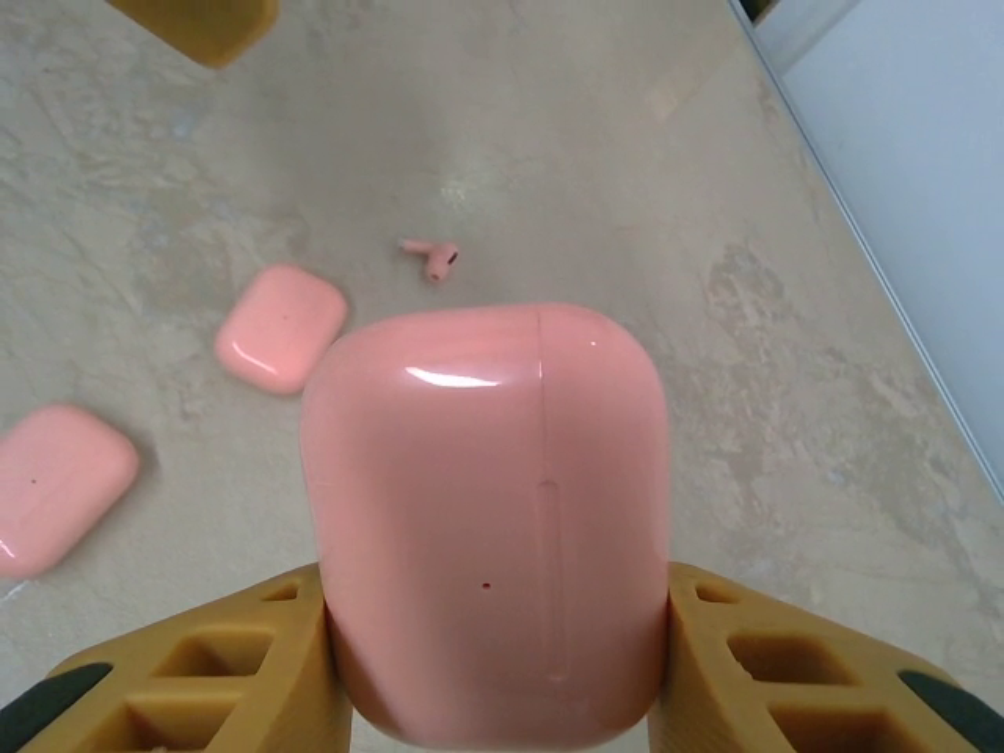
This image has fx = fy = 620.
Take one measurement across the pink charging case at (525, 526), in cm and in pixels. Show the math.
Real span ≈ 4.1 cm
Endpoints: (317, 530), (667, 524)
Apparent span = sqrt((667 - 317)^2 + (530 - 524)^2) = 350 px
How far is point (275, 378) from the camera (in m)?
0.27
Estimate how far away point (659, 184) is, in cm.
44.3
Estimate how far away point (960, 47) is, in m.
0.51
